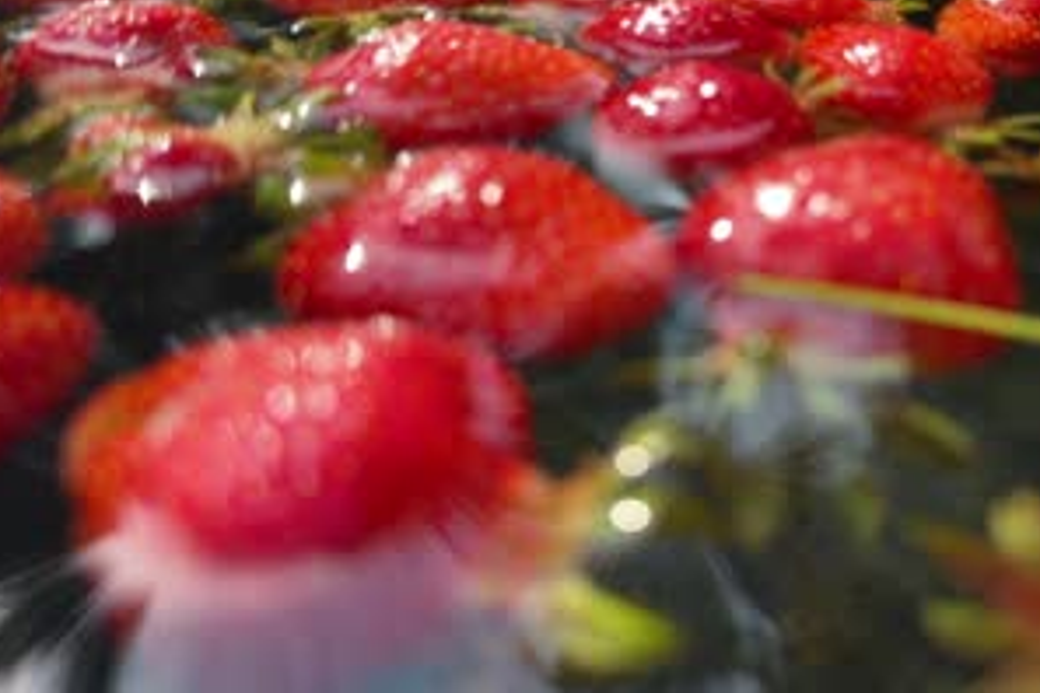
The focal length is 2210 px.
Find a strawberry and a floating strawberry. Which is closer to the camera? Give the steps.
Strawberry: at (316, 432), depth ≈ 15.7 cm
Floating strawberry: at (484, 253), depth ≈ 18.5 cm
Comparison: 15.7 < 18.5
Closer: strawberry
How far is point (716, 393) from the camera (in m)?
0.180
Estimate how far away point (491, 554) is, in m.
0.160
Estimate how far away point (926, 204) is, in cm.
18.7
